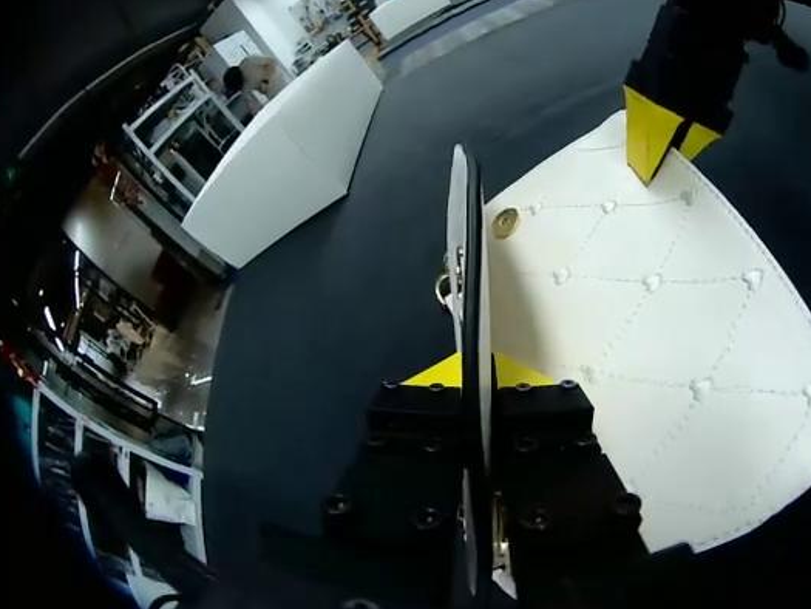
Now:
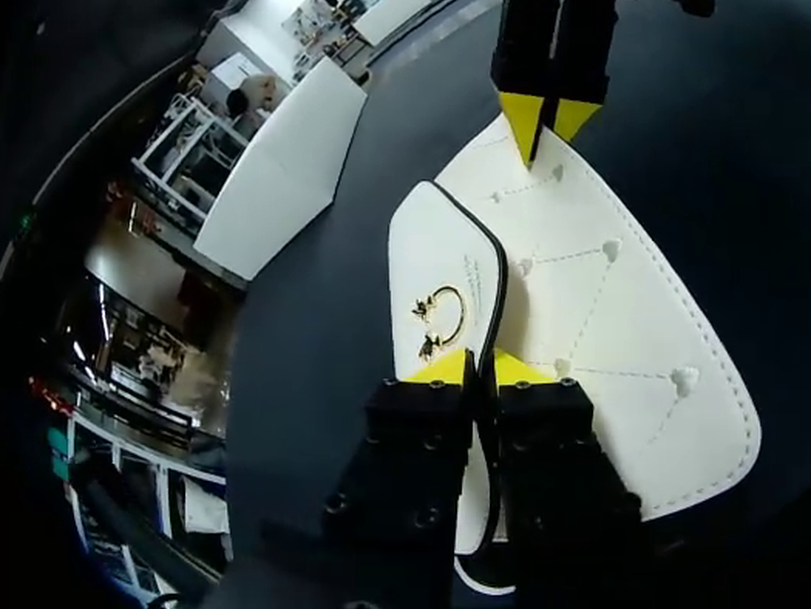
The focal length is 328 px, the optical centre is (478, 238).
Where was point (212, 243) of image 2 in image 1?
[203, 222]
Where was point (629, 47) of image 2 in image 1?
hidden
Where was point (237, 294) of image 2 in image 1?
[212, 277]
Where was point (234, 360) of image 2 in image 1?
[217, 347]
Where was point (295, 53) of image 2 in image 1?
[298, 39]
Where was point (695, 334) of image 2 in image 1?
[805, 347]
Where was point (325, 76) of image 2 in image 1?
[345, 59]
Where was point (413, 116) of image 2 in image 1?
[443, 114]
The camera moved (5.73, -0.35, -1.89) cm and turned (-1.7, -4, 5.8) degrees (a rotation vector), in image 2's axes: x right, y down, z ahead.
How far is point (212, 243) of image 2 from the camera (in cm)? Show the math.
Match in image 1: (203, 222)
Lens distortion: too large to triangulate
Depth ≈ 45.4 cm
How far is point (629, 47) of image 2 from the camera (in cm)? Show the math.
Match in image 1: hidden, so can't triangulate
Depth ≈ 25.7 cm
